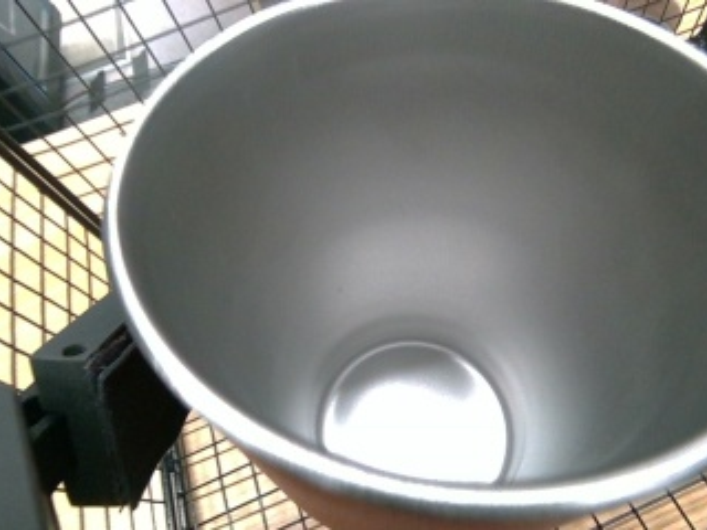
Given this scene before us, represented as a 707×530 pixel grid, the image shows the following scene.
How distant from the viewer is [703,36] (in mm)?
249

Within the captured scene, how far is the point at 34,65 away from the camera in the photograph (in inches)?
49.61

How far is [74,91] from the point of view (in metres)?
1.33

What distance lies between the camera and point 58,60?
139.9cm

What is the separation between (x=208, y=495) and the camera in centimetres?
18.3

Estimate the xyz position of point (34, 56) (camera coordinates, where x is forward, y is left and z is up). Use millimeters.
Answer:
(1274, 826, 542)

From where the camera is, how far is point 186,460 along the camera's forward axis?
0.629ft

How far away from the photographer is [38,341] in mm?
238

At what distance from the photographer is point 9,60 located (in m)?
1.12

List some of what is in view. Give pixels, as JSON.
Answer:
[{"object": "reddish outer wall", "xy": [332, 502]}]
